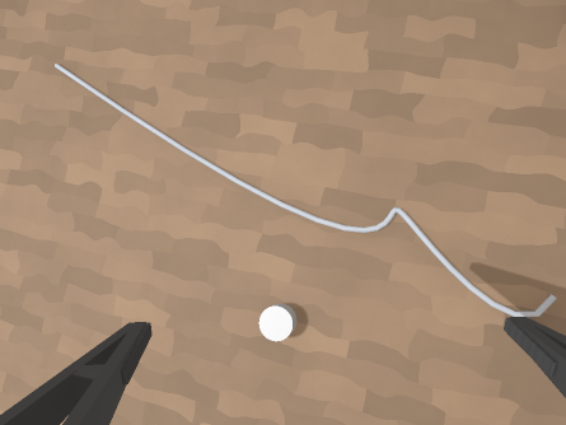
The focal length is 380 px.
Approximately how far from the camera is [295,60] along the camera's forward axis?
0.339 metres

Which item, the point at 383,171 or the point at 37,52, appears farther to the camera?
the point at 37,52

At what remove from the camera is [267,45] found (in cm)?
34.7

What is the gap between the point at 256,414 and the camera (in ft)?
1.018

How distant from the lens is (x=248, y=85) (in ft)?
1.135

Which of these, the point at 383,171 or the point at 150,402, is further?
the point at 150,402

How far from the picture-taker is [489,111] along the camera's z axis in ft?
0.981

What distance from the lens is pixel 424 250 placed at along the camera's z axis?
29.7 centimetres

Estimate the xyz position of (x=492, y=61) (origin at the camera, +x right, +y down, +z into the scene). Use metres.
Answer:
(0.165, -0.118, 0.303)

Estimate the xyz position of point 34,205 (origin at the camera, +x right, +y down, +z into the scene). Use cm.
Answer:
(-25.1, -0.7, 38.2)

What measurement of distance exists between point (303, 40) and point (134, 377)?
33.7 centimetres

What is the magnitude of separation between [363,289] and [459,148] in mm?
135

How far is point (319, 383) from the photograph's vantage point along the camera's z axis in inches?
11.90

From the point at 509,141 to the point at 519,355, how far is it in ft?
0.522

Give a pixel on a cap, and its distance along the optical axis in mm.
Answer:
(277, 322), 297 mm

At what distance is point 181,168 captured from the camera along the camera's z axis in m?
0.351

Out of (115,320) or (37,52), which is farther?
(37,52)

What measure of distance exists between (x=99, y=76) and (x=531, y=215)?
0.405 meters
